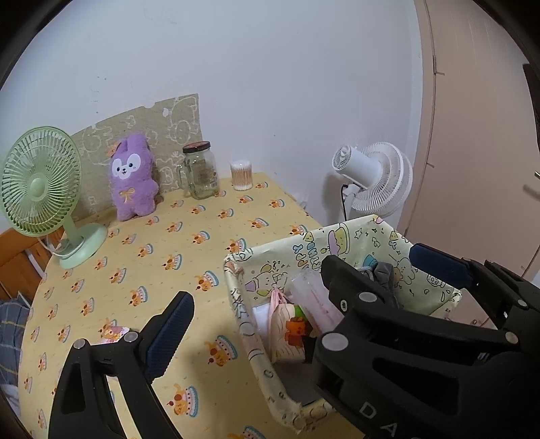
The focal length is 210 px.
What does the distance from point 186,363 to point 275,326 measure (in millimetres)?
124

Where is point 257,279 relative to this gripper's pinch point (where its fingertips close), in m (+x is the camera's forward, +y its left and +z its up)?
(0.085, 0.015, -0.010)

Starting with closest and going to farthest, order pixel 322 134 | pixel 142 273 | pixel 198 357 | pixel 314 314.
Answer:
pixel 314 314 → pixel 198 357 → pixel 142 273 → pixel 322 134

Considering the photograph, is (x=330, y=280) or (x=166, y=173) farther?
(x=166, y=173)

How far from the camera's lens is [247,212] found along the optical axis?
0.450 m

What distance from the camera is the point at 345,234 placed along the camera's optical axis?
23.1 centimetres

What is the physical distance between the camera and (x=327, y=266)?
10.8 centimetres

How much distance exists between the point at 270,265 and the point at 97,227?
497 millimetres

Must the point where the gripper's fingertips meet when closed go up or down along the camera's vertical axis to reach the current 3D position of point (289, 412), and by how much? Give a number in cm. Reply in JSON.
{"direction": "down", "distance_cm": 6.4}

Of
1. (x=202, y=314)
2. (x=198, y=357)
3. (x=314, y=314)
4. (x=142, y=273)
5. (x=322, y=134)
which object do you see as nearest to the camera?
(x=314, y=314)

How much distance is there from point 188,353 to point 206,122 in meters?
0.564

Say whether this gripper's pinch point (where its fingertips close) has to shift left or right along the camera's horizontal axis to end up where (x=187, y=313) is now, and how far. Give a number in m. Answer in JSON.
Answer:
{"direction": "left", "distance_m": 0.046}

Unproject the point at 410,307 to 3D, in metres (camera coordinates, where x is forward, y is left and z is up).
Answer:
(0.196, -0.163, -0.085)

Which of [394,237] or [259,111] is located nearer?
[394,237]

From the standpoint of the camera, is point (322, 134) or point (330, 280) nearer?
point (330, 280)

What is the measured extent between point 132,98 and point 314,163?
0.651m

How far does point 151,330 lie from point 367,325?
88 millimetres

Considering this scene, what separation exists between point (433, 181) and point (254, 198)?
0.951 meters

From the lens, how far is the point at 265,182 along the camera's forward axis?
1.904ft

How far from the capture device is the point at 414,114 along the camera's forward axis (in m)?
0.732

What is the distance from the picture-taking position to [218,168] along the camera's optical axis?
1.976 feet

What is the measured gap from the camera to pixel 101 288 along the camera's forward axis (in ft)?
0.896

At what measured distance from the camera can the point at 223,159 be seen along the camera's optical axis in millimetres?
594

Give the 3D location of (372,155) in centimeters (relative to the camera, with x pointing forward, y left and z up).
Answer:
(63.9, -35.6, 28.7)

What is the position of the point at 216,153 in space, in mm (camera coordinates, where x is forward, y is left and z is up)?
(575, 168, 247)

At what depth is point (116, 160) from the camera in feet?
1.318

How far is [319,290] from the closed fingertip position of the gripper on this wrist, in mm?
62
